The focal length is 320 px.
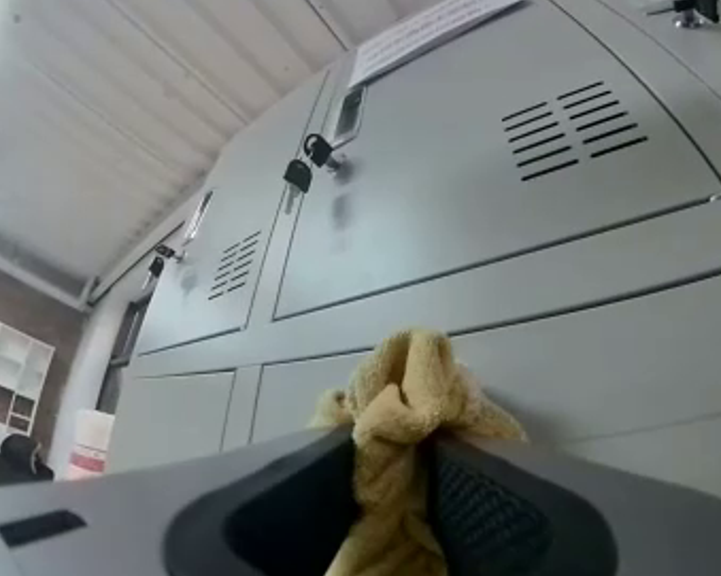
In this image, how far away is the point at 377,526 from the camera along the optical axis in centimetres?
9.4

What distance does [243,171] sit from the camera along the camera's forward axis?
0.431 m

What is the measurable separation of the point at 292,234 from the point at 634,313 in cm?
23.6

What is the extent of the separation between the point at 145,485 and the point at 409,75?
340 mm

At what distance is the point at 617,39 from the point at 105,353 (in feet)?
13.912

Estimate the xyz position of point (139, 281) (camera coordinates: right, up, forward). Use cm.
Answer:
(-226.8, 5.3, 301.2)

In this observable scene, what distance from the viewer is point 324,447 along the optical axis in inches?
3.49

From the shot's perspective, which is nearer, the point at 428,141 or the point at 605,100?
the point at 605,100

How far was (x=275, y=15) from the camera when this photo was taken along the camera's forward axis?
1.160 m

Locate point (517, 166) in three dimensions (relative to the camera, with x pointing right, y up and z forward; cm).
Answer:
(8.2, 6.5, 15.1)

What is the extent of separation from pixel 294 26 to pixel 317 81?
3.877 ft

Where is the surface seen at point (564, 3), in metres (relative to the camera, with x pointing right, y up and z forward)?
(0.170, 0.249, 0.187)

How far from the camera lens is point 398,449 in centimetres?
9.8

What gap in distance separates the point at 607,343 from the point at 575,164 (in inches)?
3.54

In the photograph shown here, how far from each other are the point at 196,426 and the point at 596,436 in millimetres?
257

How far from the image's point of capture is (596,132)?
0.128 meters

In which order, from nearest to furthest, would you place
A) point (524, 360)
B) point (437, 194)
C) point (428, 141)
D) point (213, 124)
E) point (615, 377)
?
point (615, 377) → point (524, 360) → point (437, 194) → point (428, 141) → point (213, 124)

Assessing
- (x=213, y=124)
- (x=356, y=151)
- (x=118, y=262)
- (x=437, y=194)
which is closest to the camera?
(x=437, y=194)

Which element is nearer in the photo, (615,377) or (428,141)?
(615,377)

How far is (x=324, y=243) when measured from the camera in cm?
22.6

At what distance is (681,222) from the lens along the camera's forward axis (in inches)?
3.49

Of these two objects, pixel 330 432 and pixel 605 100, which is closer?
pixel 330 432

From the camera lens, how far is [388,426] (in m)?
0.098
